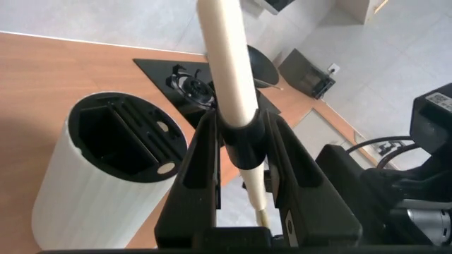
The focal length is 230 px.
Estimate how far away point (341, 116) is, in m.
2.104
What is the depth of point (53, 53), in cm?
57.8
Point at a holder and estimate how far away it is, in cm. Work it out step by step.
Position in the image: (99, 176)
Edge pixels: (51, 158), (160, 200)
Span in pixels = sqrt((160 - 51)**2 + (200 - 158)**2) = 117 px
Actual span ~ 12.6 cm
Depth = focal length * actual span / span in pixels = 230 * 12.6 / 117 = 24.8 cm
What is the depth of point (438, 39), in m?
1.673
